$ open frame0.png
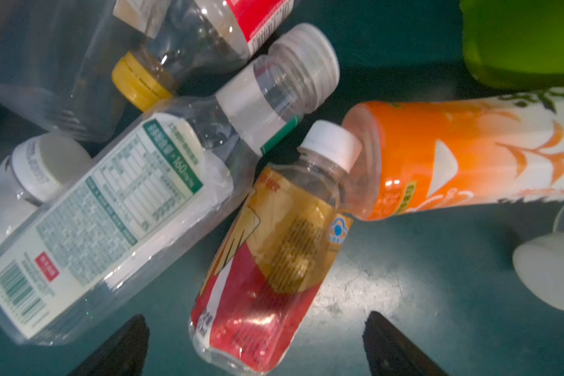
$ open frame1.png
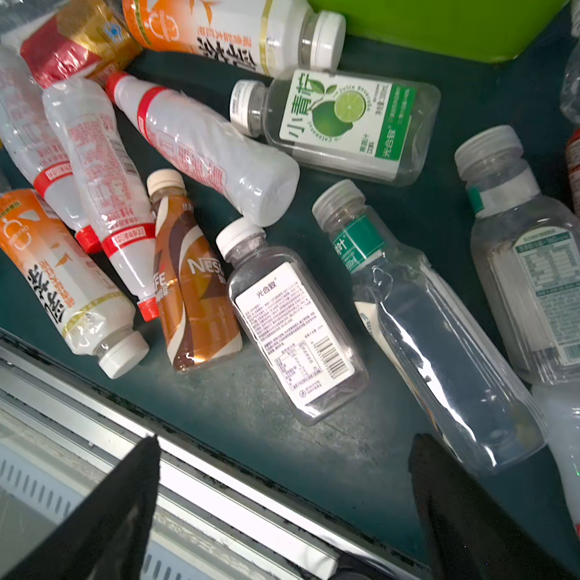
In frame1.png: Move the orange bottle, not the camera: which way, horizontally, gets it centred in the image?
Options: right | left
right
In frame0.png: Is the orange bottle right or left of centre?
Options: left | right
right
